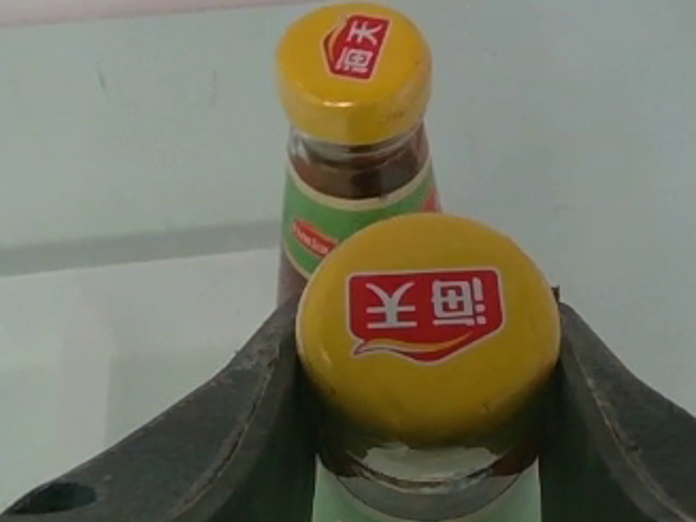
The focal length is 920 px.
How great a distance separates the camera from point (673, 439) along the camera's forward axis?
89 millimetres

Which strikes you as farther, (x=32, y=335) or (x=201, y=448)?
(x=32, y=335)

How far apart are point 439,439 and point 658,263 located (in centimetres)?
30.7

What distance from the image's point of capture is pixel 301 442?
11.1 cm

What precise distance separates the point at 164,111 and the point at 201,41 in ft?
0.16

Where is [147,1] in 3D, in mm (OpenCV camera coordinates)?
(-104, -137, 490)

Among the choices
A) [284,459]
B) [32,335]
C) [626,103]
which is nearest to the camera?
[284,459]

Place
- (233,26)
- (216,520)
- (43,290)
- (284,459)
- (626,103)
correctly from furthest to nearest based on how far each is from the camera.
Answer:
(233,26) > (626,103) > (43,290) > (284,459) > (216,520)

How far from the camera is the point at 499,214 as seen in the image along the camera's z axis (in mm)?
409

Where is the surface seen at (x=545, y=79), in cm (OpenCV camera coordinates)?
(10.0, -9.1, 45.3)

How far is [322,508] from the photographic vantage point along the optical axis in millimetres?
135

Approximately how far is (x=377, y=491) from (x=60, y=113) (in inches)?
14.78

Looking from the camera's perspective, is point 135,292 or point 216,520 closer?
point 216,520

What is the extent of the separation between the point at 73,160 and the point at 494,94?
20.3 centimetres

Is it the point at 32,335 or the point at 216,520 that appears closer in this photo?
the point at 216,520

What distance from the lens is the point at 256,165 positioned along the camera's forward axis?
430 mm

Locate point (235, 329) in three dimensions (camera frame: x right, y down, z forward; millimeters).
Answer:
(-43, 26, 369)

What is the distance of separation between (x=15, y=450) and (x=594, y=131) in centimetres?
28.6

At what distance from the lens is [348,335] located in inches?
4.43

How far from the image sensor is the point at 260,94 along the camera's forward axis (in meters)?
0.46

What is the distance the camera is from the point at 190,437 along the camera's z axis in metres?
0.09

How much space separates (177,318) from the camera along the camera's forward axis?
36.4cm
